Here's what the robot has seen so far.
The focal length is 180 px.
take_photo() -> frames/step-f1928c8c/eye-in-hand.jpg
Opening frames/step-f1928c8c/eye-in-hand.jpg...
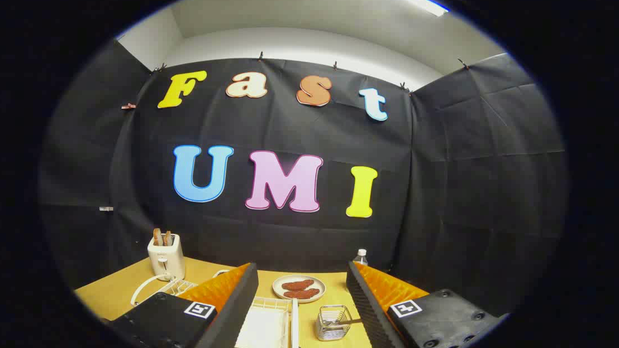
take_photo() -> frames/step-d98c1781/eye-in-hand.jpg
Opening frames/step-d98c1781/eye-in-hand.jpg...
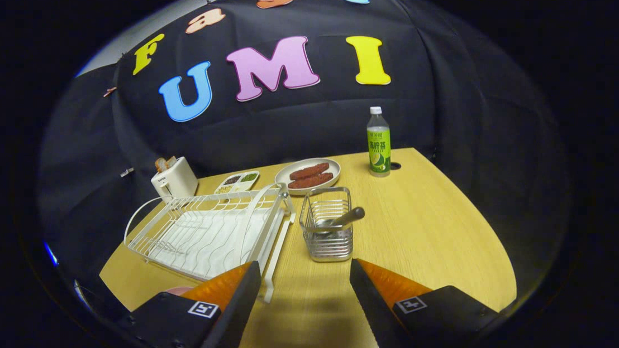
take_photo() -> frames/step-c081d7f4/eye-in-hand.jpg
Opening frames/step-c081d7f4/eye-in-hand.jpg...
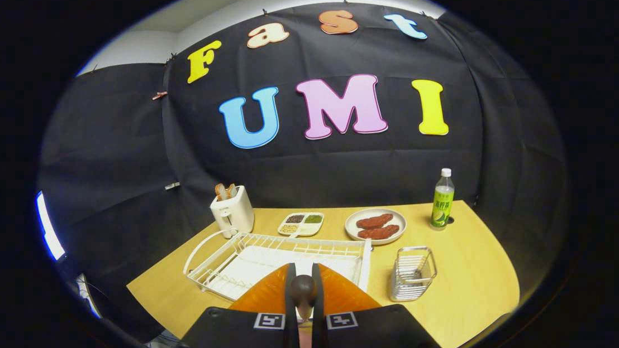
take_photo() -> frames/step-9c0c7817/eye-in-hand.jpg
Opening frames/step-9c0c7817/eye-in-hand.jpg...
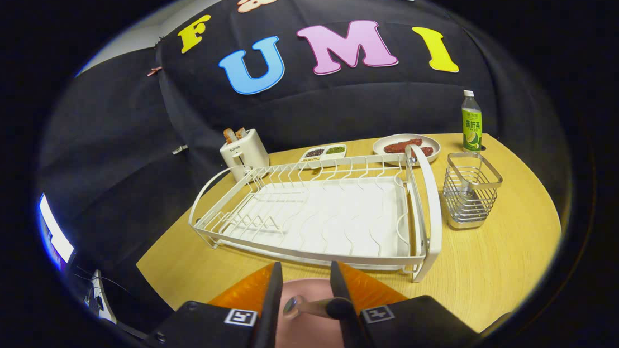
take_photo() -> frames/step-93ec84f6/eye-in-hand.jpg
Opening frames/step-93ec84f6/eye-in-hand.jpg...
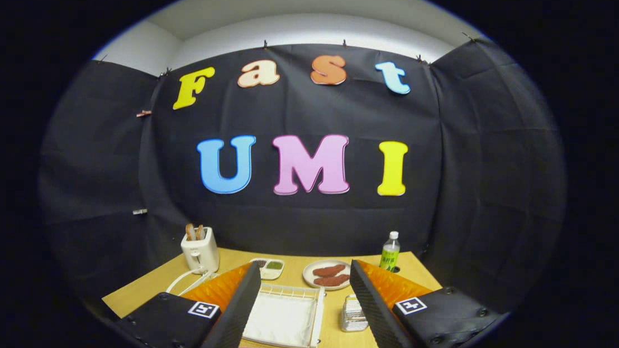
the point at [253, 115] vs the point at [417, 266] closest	The point at [417, 266]
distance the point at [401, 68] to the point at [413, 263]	1.22 m
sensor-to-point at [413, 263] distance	0.59 m
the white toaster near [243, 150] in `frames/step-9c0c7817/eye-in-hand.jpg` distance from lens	0.55 m
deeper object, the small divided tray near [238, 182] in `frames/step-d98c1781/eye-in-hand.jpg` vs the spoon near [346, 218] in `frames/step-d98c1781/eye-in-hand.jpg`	The small divided tray
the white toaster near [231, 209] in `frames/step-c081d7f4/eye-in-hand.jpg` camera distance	0.58 m
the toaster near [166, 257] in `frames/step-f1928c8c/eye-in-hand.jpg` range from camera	0.42 m
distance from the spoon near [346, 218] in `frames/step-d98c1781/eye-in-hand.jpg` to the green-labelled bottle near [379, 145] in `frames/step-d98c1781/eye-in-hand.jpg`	0.31 m
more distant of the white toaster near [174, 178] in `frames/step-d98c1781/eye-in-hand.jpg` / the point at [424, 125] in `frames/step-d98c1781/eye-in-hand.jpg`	The point at [424, 125] in `frames/step-d98c1781/eye-in-hand.jpg`
